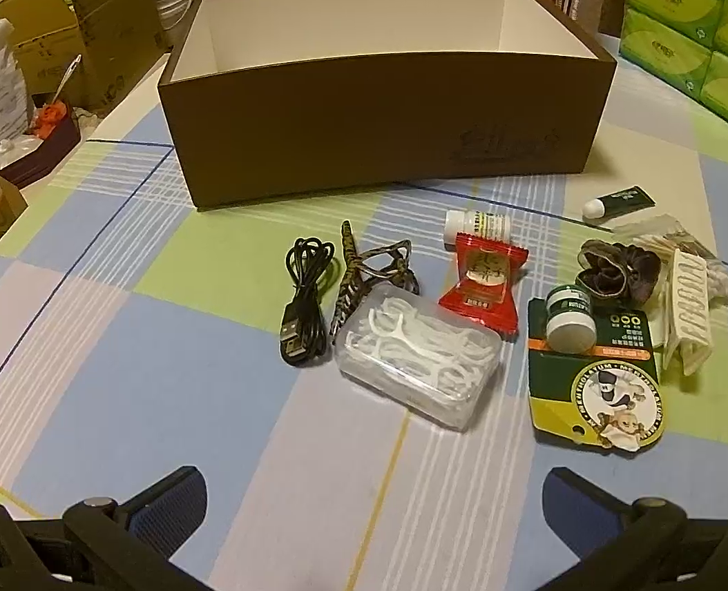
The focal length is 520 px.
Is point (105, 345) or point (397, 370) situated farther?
point (105, 345)

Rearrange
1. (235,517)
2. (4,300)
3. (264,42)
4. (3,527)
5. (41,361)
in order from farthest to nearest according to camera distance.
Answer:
(264,42), (4,300), (41,361), (235,517), (3,527)

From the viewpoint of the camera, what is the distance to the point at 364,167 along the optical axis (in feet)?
1.300

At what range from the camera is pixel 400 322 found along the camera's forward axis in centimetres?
29.7

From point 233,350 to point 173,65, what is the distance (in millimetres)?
222

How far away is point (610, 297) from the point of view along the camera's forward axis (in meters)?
0.306

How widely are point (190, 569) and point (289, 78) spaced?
0.306 m

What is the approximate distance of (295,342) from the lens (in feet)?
0.977

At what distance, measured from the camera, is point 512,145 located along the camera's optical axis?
1.289 feet

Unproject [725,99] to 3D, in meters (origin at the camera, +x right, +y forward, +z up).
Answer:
(0.439, 0.485, 0.255)

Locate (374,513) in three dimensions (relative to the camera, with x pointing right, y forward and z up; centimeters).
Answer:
(0.5, 24.9, -11.2)

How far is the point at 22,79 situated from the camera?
94.0cm

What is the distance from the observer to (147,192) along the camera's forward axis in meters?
0.426

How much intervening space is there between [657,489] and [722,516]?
0.051 m

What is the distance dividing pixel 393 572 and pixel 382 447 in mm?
70

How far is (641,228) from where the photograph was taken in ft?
1.237

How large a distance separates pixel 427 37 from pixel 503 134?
0.788ft

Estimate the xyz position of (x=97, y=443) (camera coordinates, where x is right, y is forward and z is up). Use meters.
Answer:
(-0.164, 0.274, -0.087)

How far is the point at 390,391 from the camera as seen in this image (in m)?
0.283

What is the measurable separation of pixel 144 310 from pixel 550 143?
0.342 m

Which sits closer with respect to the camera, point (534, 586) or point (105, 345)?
point (534, 586)

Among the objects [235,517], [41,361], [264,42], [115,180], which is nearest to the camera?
[235,517]

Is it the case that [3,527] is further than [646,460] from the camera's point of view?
No
